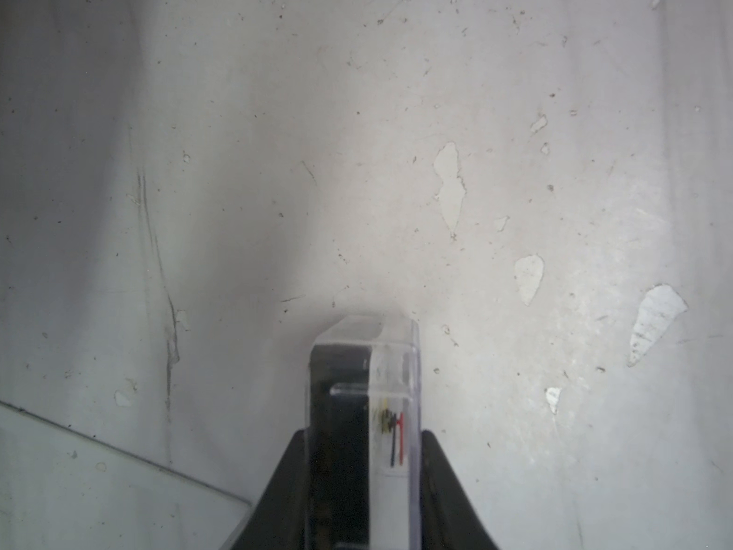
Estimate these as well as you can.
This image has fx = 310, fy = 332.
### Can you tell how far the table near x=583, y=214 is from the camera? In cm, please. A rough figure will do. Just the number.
12

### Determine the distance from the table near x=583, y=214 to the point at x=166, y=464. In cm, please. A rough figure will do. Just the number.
22

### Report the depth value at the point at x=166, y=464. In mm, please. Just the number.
163

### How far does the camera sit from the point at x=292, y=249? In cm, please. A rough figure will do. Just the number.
15

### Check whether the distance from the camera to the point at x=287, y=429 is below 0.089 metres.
no

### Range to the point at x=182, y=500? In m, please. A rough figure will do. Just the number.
0.16

